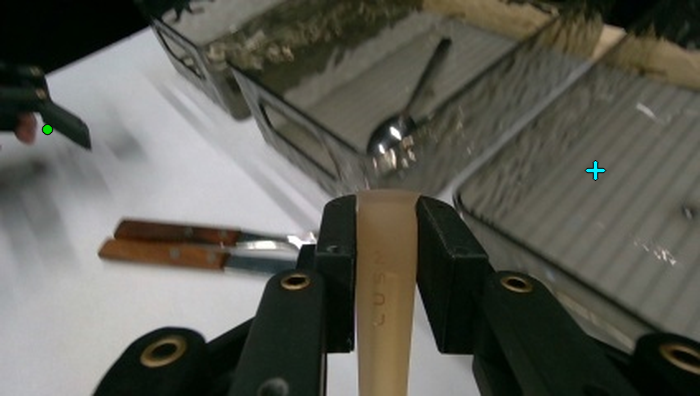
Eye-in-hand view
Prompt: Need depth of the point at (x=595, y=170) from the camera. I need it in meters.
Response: 0.235 meters, roughly.

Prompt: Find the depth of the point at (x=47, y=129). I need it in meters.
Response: Maybe 0.378 meters.

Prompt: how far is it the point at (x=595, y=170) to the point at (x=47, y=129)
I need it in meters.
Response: roughly 0.506 meters

